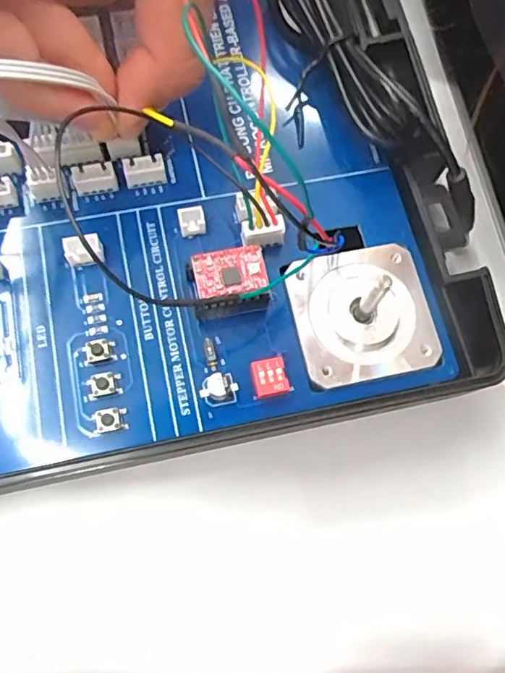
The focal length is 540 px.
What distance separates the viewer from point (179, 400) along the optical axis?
0.515 ft

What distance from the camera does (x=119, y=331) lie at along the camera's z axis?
0.533 feet

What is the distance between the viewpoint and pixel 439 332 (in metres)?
0.166

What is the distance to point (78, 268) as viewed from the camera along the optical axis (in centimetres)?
16.8

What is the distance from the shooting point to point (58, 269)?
0.550 feet

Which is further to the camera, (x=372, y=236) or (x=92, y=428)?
(x=372, y=236)

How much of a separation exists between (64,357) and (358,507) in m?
0.108

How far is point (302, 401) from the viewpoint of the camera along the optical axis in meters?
0.158

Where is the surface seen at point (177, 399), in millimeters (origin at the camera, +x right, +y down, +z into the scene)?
(-22, 18, 157)

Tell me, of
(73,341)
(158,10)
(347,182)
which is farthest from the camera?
(347,182)

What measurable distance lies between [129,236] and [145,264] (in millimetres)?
11

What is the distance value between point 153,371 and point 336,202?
0.273 ft

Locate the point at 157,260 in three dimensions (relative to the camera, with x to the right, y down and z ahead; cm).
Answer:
(-3.0, -2.4, 17.1)

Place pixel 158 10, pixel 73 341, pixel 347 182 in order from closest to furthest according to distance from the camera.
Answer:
pixel 158 10 → pixel 73 341 → pixel 347 182

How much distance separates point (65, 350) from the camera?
160 mm

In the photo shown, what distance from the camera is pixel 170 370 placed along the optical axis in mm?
160

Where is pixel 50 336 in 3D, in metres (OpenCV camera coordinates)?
(-0.060, 0.000, 0.161)

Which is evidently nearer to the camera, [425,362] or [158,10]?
[158,10]

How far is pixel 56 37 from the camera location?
0.142m

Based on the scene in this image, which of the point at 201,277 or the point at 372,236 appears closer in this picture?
the point at 201,277

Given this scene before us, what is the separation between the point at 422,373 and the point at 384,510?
52 mm

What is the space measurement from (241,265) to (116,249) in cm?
4.3

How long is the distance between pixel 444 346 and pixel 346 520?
0.066 meters
